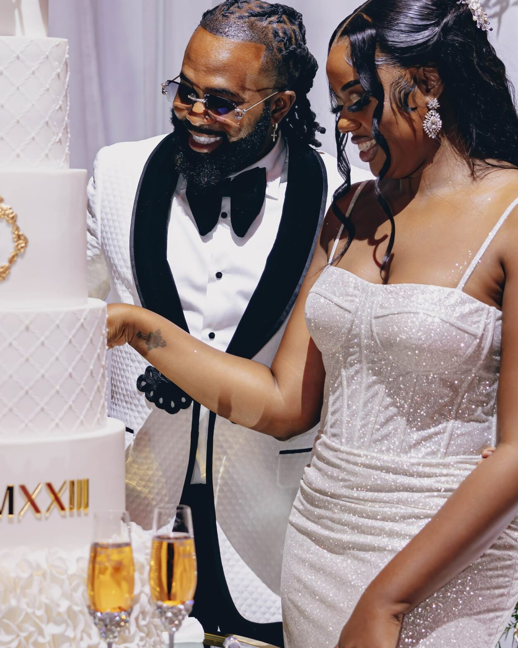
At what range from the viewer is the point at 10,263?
1.73 m

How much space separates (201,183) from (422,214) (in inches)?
23.1

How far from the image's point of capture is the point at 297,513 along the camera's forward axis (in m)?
2.19

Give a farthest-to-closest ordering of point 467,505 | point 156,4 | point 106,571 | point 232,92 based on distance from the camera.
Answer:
point 156,4 > point 232,92 > point 467,505 > point 106,571

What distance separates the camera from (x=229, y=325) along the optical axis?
2.51 m

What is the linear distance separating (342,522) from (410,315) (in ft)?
1.24

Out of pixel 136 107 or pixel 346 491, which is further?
pixel 136 107

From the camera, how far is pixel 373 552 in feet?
6.57

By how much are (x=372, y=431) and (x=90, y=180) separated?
111cm

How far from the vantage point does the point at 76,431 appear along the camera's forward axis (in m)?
1.77

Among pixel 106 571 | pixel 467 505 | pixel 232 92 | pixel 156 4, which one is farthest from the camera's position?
pixel 156 4

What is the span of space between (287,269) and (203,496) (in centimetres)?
50

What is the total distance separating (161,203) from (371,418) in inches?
30.0

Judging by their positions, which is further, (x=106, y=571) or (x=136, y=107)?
(x=136, y=107)

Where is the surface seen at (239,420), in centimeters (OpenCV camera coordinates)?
(-4, 19, 233)

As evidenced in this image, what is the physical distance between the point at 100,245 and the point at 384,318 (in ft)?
2.77

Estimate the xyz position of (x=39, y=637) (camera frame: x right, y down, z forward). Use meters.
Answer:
(-0.30, 0.42, 1.63)

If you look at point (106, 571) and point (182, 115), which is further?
point (182, 115)

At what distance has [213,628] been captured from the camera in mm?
2526

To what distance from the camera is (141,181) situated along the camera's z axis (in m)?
2.56

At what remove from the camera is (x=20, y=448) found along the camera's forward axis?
1701 mm

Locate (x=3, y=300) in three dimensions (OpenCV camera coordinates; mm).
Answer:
(-374, -34, 1737)

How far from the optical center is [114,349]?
2.66 metres
